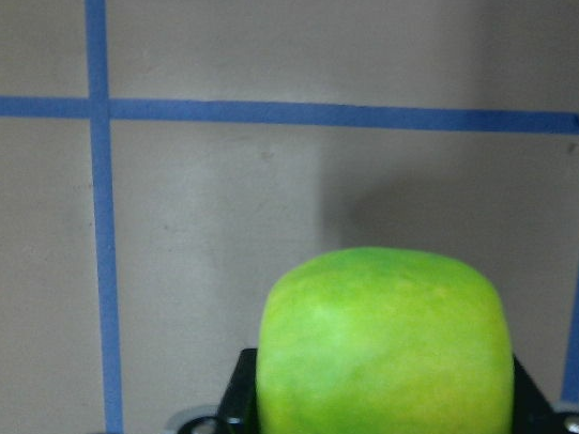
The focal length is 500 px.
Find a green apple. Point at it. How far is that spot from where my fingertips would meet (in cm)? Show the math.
Where the fingertips would meet: at (379, 364), depth ≈ 16.0 cm
Green apple: at (384, 347), depth ≈ 11.9 cm
Ahead = object depth - fingertip depth = 11.9 - 16.0 = -4.1 cm
Right of the fingertips ≈ -0.2 cm
Down from the fingertips ≈ -1.9 cm
Total distance = √(ahead² + right² + down²) = √((-4.1)² + (-0.2)² + (-1.9)²) = 4.5 cm
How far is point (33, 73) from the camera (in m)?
0.237
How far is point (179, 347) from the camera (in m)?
0.259
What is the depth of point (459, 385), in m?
0.120
